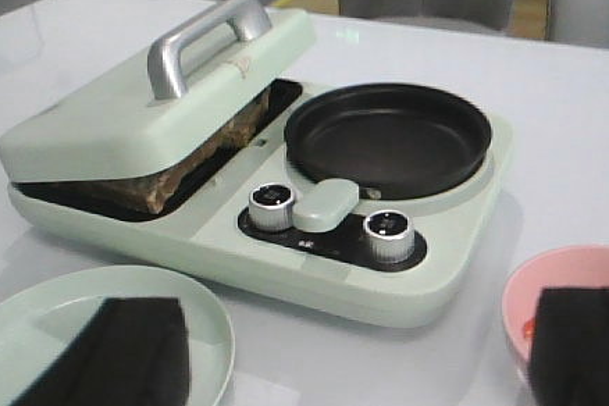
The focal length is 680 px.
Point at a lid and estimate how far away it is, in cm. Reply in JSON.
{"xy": [145, 114], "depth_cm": 45.7}
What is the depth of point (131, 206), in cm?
48.7
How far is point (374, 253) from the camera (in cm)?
43.0
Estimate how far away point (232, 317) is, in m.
0.474
